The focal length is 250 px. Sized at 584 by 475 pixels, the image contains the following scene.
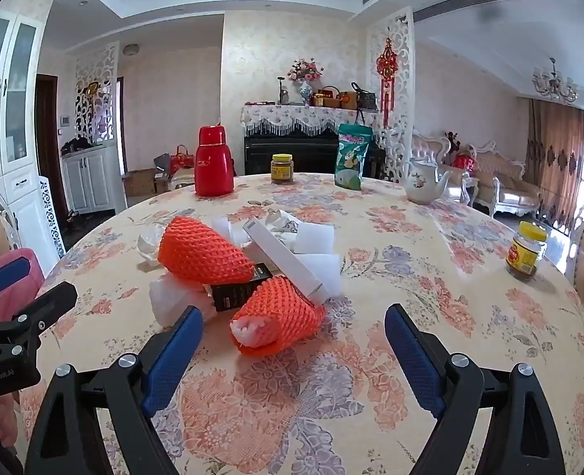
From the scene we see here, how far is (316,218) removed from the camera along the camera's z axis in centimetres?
64.1

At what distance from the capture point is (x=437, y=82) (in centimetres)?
282.2

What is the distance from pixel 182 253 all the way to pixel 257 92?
2.825 metres

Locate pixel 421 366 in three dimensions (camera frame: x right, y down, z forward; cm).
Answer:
(4.6, 4.6, 7.3)

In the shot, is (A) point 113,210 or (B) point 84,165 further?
(A) point 113,210

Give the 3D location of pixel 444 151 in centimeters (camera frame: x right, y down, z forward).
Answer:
(216.2, -122.6, 298.1)

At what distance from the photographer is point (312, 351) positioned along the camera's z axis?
0.263 meters

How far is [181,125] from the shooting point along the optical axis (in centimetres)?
359.2

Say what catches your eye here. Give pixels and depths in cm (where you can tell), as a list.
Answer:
- long white box (282, 258): 31.8 cm
- smaller orange foam net (278, 313)

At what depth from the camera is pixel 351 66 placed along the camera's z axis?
2.575 m

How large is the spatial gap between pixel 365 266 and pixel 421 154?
10.715 feet

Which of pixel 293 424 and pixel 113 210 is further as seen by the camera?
pixel 113 210

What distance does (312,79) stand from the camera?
241.5 cm

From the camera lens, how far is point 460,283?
0.373 meters

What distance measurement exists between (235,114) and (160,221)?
2.408 m

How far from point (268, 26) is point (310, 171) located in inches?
74.64

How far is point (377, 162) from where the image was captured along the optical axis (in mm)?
2695

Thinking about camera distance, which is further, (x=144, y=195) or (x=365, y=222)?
(x=144, y=195)
